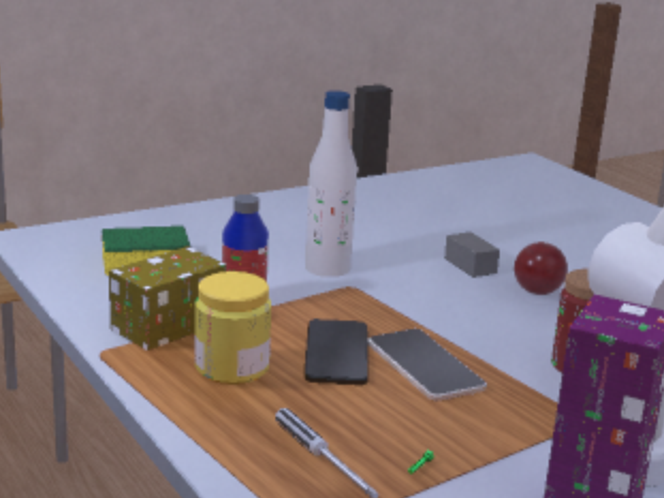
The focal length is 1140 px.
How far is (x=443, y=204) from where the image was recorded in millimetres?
1735

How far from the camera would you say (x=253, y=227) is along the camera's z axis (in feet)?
4.30

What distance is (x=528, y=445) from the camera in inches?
43.17

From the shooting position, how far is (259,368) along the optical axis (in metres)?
1.18

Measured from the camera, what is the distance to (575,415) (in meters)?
0.93

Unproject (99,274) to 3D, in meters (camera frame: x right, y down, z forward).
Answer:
(-0.292, 0.032, 1.423)

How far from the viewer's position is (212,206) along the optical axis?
1.67 metres

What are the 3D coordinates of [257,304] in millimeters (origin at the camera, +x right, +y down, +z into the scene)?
(-76, 56, 1150)

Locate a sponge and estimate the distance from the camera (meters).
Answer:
(139, 244), 1.420 meters

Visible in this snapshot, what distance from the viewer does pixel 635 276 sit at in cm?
98.6

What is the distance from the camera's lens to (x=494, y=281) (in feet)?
4.83

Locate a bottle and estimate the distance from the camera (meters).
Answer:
[332,193], 1.411 meters

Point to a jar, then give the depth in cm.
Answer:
(233, 328), 114.5 cm

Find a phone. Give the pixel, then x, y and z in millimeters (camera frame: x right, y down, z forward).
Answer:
[428,364], at (103, 124, 1224)
